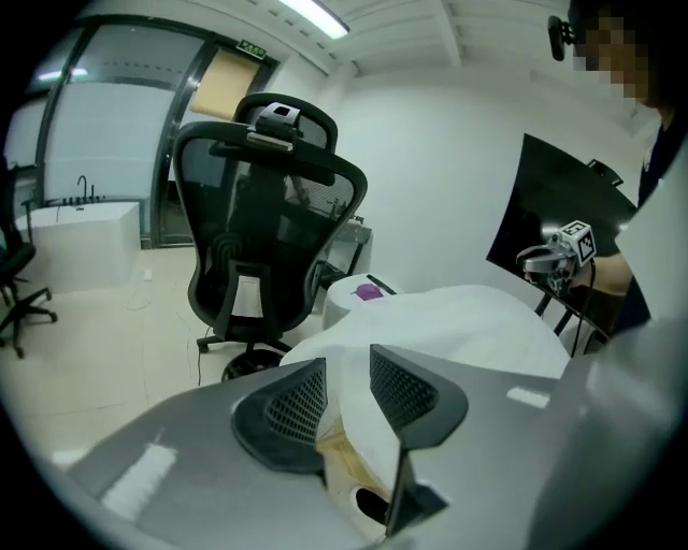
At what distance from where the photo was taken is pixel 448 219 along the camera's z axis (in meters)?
1.068

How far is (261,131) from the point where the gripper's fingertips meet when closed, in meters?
0.374

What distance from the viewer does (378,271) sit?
57.92 inches

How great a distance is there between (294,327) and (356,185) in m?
0.554

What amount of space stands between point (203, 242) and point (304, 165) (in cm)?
38.1

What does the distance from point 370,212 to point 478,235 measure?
92.5 centimetres

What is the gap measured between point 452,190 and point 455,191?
1.02 inches

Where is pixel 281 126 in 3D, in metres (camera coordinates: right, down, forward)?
(-0.121, -0.267, 0.230)

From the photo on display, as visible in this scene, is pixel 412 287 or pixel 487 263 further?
pixel 412 287

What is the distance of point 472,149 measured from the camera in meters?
0.872

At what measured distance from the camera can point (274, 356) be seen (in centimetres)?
70.1

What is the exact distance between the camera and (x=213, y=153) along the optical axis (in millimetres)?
248

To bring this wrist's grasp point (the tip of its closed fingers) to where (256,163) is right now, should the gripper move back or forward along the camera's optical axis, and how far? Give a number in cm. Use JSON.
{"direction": "forward", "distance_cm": 18.4}

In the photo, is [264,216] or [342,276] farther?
[342,276]

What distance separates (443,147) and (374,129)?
73.9 cm

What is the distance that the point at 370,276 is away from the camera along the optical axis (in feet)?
4.280

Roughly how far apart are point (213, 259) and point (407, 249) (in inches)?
49.99

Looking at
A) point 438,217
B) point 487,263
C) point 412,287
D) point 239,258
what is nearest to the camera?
point 239,258

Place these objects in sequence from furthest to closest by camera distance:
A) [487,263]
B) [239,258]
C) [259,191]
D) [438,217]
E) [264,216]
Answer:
[438,217] → [487,263] → [239,258] → [264,216] → [259,191]

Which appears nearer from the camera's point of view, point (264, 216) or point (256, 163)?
point (256, 163)

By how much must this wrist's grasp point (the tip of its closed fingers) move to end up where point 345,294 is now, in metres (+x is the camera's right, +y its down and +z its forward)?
(-0.012, 0.106, 0.907)

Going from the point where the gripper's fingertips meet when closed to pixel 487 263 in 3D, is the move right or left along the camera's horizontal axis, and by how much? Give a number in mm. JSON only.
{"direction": "right", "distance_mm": 986}

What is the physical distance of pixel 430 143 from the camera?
1.054 metres

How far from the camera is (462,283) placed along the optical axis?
104.9 cm

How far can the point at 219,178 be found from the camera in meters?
0.299

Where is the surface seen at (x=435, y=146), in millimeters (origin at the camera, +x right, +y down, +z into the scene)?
(730, -1006, 1033)

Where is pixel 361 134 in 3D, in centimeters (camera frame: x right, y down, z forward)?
(16.3, -142.7, 141.7)
